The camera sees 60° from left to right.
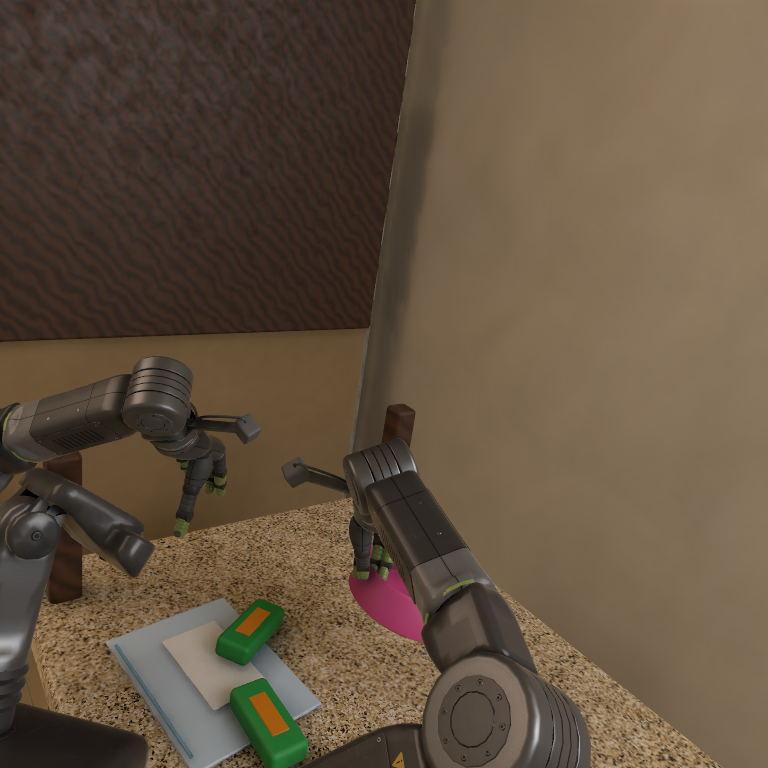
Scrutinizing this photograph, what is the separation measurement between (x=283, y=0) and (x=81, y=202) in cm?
76.0

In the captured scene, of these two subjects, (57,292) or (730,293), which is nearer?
(730,293)

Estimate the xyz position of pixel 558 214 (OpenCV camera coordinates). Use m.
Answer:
(0.488, -0.474, 1.858)

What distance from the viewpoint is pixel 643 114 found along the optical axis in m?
1.63

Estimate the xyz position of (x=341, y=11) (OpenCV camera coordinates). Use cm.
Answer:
(-12.0, -105.3, 187.9)

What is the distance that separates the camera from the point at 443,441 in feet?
7.63

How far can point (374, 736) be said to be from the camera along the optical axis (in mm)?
509

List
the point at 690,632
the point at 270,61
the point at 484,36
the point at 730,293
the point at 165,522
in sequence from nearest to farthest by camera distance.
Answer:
the point at 730,293, the point at 690,632, the point at 270,61, the point at 484,36, the point at 165,522

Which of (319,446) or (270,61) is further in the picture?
(319,446)

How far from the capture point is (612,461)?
1781 mm

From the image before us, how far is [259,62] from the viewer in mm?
1795

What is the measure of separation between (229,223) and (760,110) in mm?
1342

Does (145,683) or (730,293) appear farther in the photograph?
(730,293)

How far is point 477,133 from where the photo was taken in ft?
6.83

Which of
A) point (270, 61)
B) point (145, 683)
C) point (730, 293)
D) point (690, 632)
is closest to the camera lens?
point (145, 683)

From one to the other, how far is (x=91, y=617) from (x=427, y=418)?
1.49 meters

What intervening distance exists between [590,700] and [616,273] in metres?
1.08

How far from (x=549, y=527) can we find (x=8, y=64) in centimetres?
181.6

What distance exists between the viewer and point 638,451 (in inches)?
67.54

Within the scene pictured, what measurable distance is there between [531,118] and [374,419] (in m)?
1.26

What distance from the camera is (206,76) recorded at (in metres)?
1.73

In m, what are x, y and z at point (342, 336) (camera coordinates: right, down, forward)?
(-0.144, -0.165, 2.313)

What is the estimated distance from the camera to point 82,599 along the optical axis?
3.574ft
